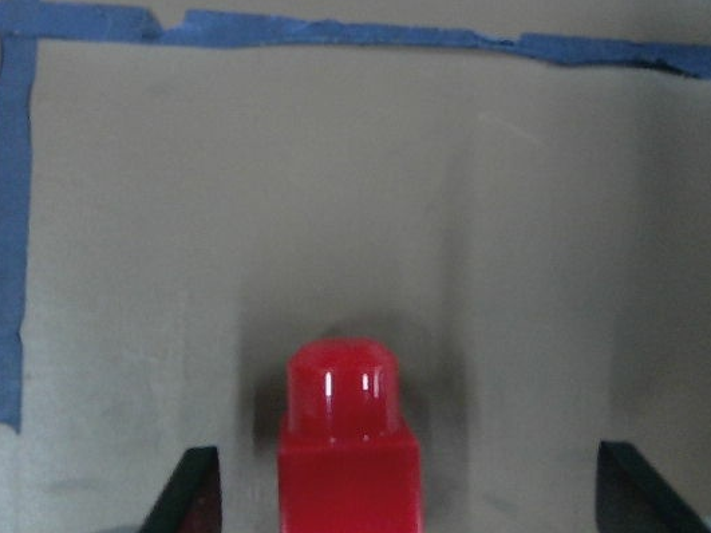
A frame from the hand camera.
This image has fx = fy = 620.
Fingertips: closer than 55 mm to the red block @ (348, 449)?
Yes.
